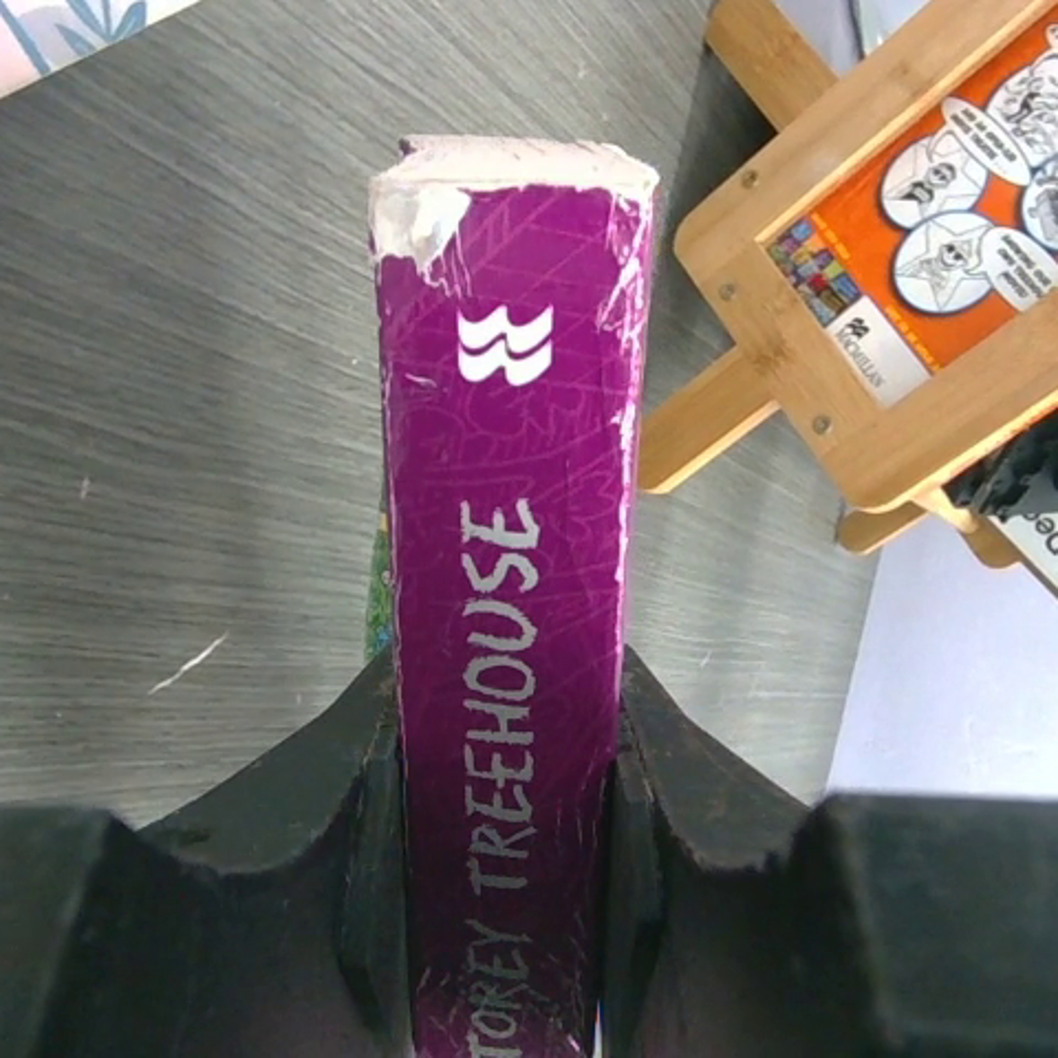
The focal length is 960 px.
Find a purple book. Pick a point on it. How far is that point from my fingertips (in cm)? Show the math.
Where the fingertips would meet: at (503, 650), depth ~ 14.9 cm
Purple book: at (510, 219), depth ~ 7.5 cm
Ahead = object depth - fingertip depth = 7.5 - 14.9 = -7.4 cm
Right of the fingertips ~ 0.2 cm
Down from the fingertips ~ -4.3 cm
Total distance = sqrt(ahead**2 + right**2 + down**2) = sqrt((-7.4)**2 + 0.2**2 + (-4.3)**2) = 8.6 cm
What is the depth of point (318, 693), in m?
0.286
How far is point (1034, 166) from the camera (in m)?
0.336
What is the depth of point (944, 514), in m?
0.568
